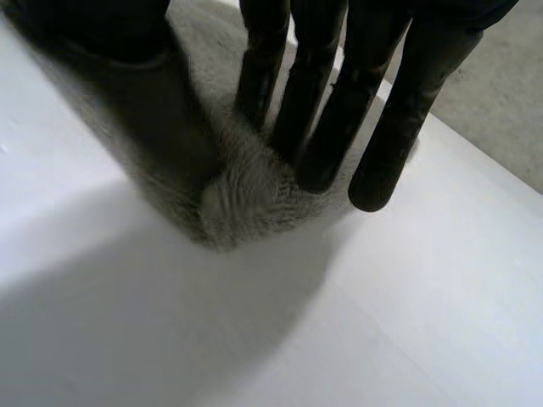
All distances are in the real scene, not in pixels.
direct distance pixel (483,125)–pixel (523,77) ... 9 cm
distance pixel (491,125) to pixel (495,31) ... 14 cm
viewer distance to pixel (479,170) ... 50 cm
pixel (512,17) to pixel (479,170) dist ... 23 cm
pixel (512,17) distance from viewpoint ... 50 cm
depth at pixel (491,125) ... 55 cm
